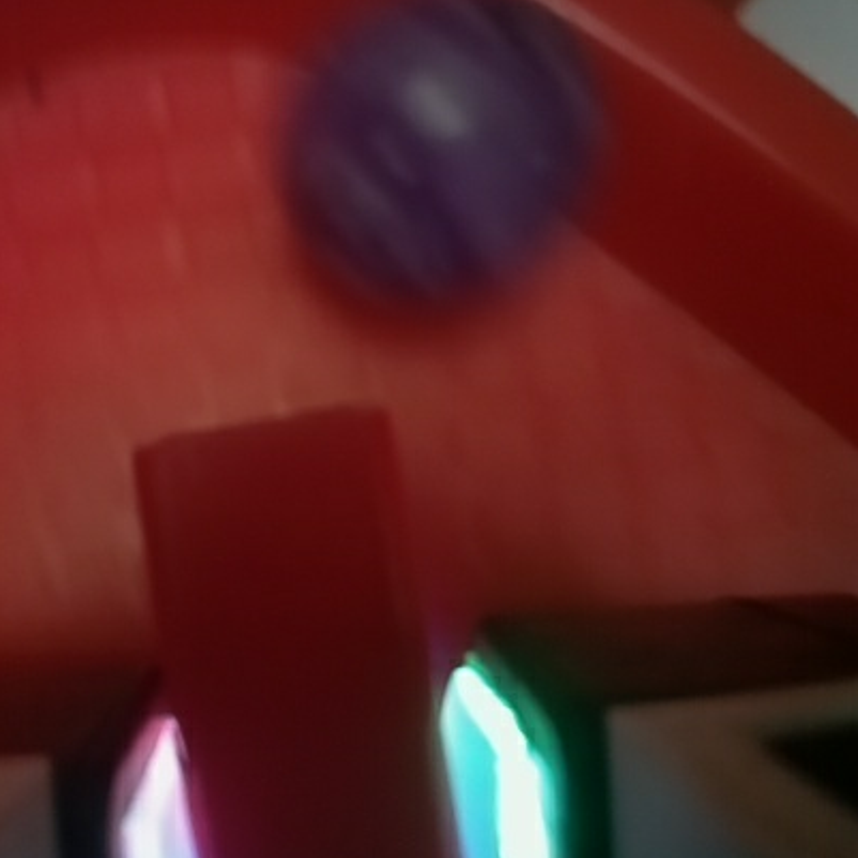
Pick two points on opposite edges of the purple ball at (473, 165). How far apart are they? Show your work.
Physical size ≈ 3.0 cm
Opposite edges: (327, 56), (553, 225)
Apparent size = √((553 - 327)² + (225 - 56)²) = 282 px
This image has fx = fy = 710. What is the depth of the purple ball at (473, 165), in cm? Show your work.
Distance from the camera = focal length × physical size / apparent size = 710 × 3.0 / 282 = 7.6 cm
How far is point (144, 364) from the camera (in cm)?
7.4
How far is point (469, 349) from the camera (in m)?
0.07
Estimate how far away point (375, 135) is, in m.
0.07
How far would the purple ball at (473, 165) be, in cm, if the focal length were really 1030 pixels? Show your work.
Distance from the camera = focal length × physical size / apparent size = 1030 × 3.0 / 282 = 11.0 cm
